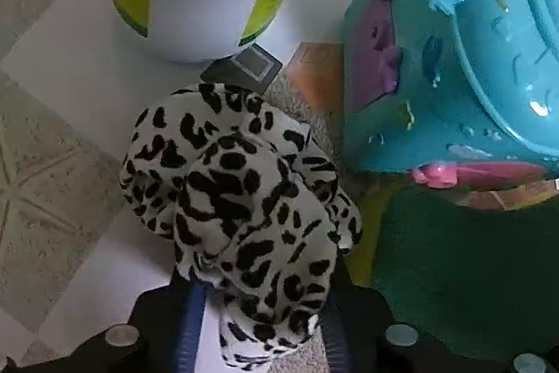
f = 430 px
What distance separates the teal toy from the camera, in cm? 7.2 cm
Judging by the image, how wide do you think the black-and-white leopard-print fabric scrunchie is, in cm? 4.6 cm
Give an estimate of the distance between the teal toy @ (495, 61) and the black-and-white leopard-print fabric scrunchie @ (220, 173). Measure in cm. 6.1 cm
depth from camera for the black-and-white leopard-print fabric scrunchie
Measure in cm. 9.4 cm
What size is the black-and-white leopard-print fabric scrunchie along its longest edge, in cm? 6.8 cm
